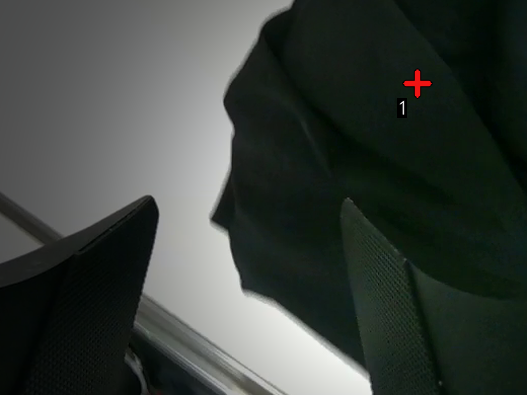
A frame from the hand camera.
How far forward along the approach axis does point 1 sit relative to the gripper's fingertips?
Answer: 0.056 metres.
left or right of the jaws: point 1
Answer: Right.
